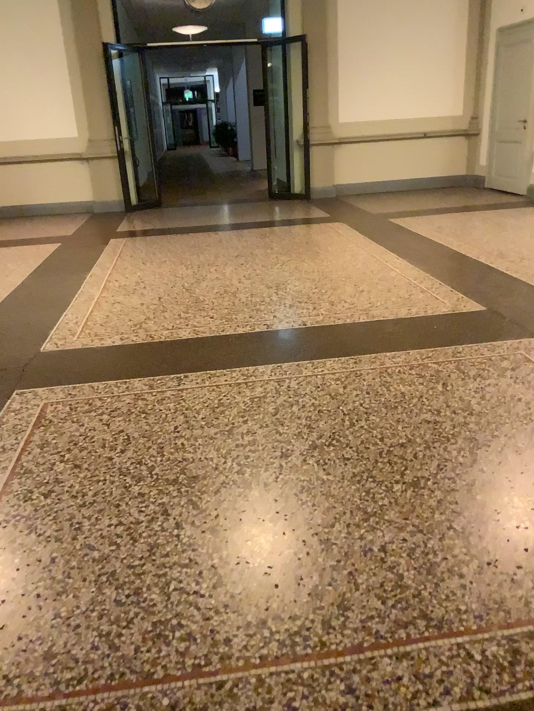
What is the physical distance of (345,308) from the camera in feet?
12.6

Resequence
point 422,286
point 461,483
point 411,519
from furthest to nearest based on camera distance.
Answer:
1. point 422,286
2. point 461,483
3. point 411,519

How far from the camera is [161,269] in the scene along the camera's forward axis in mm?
4891

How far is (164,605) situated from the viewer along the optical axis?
1.56 m

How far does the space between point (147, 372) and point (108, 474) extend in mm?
945

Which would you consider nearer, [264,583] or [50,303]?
[264,583]

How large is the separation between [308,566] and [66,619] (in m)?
0.66

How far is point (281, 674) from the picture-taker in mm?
1356

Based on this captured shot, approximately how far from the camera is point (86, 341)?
3.54 metres

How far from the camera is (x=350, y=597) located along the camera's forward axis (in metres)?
1.55

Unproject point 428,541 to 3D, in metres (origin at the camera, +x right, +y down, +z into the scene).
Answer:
(0.48, 0.57, 1.74)

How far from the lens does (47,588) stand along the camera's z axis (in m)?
1.65

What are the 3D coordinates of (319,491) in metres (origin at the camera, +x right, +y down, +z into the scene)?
(0.18, 0.49, 2.00)

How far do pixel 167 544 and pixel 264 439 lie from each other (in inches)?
26.7

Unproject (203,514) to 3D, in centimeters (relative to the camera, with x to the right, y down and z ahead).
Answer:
(-20, 54, 192)

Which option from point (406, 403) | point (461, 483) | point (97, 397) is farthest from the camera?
point (97, 397)

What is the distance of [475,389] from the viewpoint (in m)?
2.64

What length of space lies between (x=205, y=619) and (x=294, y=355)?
1.78 meters

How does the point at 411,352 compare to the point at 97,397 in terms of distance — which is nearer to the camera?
the point at 97,397

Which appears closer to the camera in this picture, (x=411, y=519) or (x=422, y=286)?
(x=411, y=519)

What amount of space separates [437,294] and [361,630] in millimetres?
2954

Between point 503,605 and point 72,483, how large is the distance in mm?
1451

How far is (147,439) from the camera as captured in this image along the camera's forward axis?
2406mm
